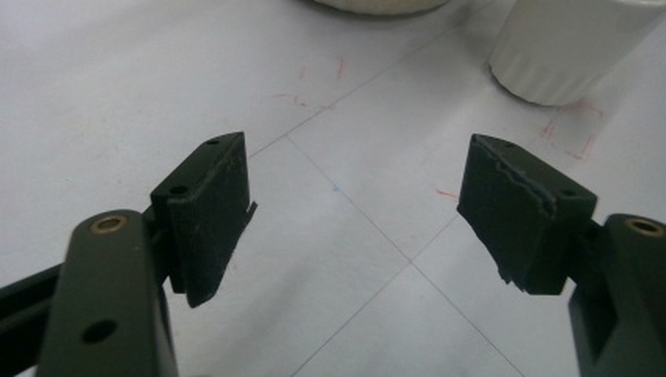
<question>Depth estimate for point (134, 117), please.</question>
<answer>0.184m from the camera.</answer>
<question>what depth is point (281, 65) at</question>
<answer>Its depth is about 0.209m.</answer>
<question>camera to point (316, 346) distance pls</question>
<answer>Its depth is about 0.135m.</answer>
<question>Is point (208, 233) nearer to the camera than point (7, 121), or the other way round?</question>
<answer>Point (208, 233) is closer.</answer>
